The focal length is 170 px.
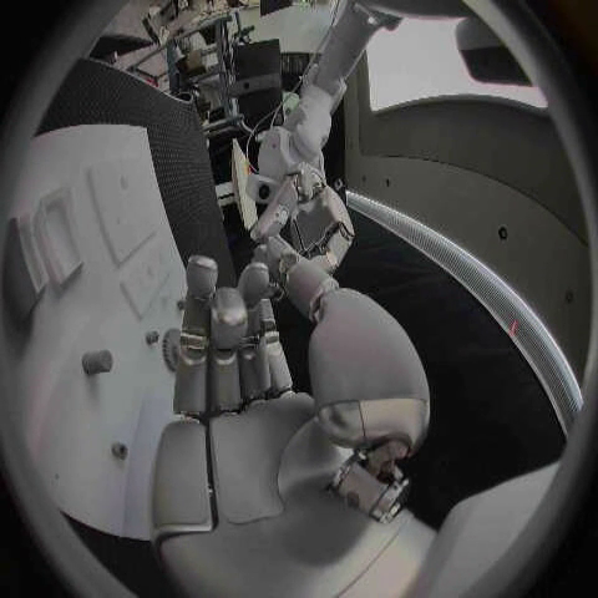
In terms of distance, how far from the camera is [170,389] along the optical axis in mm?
199

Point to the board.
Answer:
(75, 249)

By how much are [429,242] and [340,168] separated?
4.574ft

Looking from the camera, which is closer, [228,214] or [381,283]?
[381,283]

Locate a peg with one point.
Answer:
(96, 361)

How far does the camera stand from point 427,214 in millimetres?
1065

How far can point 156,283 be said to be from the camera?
20.5 centimetres

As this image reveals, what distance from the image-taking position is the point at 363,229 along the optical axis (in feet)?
5.390

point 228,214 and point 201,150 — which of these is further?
point 228,214

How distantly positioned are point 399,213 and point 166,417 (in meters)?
1.903

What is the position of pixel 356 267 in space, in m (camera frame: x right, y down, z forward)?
(0.486, -0.188, 1.227)

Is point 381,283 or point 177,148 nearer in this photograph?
point 177,148

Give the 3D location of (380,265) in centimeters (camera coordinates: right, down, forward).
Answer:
(68.4, -20.0, 120.7)

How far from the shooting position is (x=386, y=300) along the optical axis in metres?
0.973

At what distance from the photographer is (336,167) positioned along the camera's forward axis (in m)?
1.933

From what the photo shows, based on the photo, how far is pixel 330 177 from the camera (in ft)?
6.589

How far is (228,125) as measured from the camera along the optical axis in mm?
665

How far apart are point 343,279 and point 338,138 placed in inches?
63.90

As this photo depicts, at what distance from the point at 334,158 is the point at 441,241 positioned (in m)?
1.527
